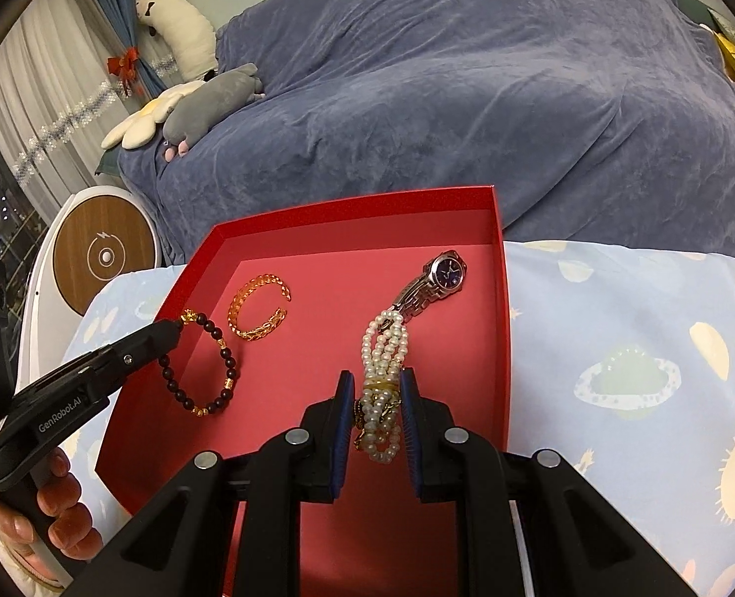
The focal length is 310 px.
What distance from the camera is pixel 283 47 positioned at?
892 mm

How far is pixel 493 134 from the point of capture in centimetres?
49.1

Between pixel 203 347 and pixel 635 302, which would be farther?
pixel 203 347

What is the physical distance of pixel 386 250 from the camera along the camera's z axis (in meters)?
0.23

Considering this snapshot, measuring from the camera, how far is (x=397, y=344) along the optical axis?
14.1 centimetres

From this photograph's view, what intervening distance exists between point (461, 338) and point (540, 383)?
0.174 ft

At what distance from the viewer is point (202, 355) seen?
0.23m

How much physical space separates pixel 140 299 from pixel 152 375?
205 mm

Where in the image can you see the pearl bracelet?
(383, 369)

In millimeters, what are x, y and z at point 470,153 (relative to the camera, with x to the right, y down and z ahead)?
(202, -289, 532)

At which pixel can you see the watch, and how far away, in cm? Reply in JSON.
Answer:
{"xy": [433, 282], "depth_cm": 18.2}

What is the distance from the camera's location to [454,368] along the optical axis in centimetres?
15.9

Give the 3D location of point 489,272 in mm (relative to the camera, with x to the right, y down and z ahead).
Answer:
(80, -17, 188)

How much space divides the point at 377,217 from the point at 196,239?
1003mm

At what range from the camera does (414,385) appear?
105mm

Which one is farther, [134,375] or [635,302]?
[134,375]

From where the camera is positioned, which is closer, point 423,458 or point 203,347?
point 423,458

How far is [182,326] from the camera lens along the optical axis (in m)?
0.16

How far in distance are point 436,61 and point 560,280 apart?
2.407ft
